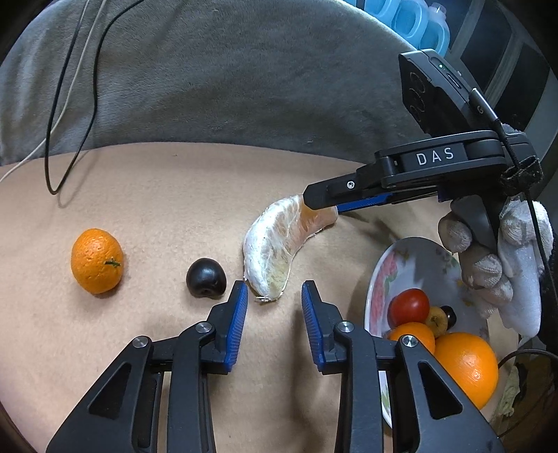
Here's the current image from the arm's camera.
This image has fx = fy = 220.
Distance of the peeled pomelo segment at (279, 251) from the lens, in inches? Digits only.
5

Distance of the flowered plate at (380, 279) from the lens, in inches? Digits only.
5

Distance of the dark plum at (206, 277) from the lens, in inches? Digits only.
4

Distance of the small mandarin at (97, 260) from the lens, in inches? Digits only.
3

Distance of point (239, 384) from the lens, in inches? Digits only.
4

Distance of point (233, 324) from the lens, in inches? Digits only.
3

